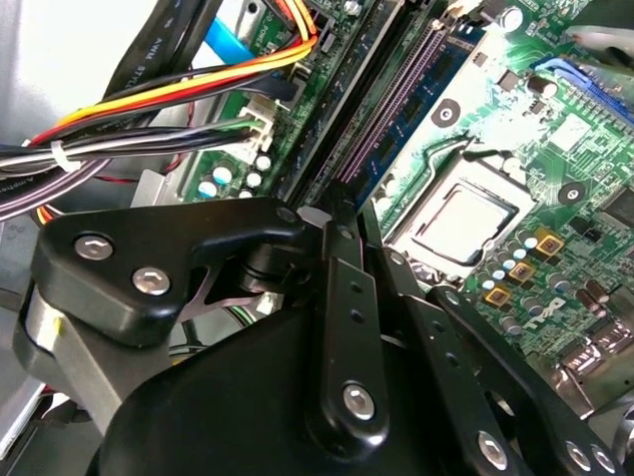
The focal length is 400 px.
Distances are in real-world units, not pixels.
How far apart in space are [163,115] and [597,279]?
0.231m

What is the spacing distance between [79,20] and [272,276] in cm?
13.5

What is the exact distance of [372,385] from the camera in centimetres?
7.1

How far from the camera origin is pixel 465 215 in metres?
0.181

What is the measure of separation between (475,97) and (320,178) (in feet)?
0.230

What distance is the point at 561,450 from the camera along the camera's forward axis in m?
0.080

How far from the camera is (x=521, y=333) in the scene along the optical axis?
0.229m

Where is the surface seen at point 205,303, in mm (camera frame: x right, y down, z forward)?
(-30, 18, 108)

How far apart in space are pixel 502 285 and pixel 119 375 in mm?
191

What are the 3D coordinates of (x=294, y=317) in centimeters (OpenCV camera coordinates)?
(-0.5, 1.8, 8.9)

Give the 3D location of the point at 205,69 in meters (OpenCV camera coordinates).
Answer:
(-0.030, -0.046, 0.107)

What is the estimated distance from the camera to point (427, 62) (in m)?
0.143

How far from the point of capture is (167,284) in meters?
0.075

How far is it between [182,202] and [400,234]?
0.341 ft

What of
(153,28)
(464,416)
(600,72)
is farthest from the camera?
(600,72)

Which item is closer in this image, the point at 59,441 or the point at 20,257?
the point at 20,257

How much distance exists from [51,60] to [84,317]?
0.147 m

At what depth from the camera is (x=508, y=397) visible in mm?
98

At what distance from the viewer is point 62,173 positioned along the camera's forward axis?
0.390 ft

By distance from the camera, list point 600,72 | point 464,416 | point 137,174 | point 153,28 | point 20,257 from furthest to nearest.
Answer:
1. point 137,174
2. point 20,257
3. point 600,72
4. point 153,28
5. point 464,416

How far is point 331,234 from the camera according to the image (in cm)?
12.6

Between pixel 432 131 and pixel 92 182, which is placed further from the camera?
pixel 92 182

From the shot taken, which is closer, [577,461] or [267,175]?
[577,461]
